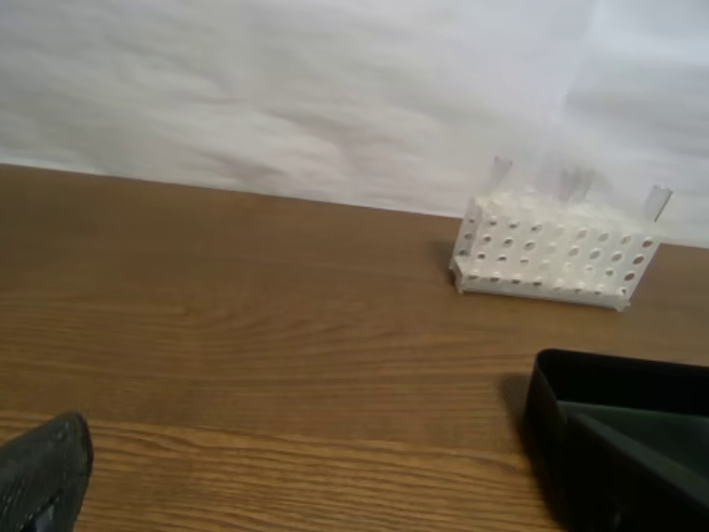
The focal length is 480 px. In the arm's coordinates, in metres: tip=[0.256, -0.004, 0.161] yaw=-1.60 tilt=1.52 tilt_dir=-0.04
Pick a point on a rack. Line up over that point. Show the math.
Rack: pixel (553, 251)
Where the gripper would land: below the picture
Gap right in the picture: about 0.231 m
Gap up in the picture: about 0.348 m
Picture right, in the arm's axes = (cos(yaw), sin(yaw)) = (cos(-1.60), sin(-1.60)) = (-0.029, -1.000)
Picture up, in the arm's axes = (-sin(yaw), cos(yaw)) = (1.000, -0.029)
Move = gap right * picture right + gap up * picture up = 0.231 * (-0.029, -1.000) + 0.348 * (1.000, -0.029) = (0.341, -0.241) m
Target = tip + move = (0.256, -0.004) + (0.341, -0.241) = (0.597, -0.245) m
Distance to move = sqrt(0.341^2 + (-0.241)^2) = 0.418 m
Lined up before moving (within 0.02 m)? 0.418 >= 0.02, so no
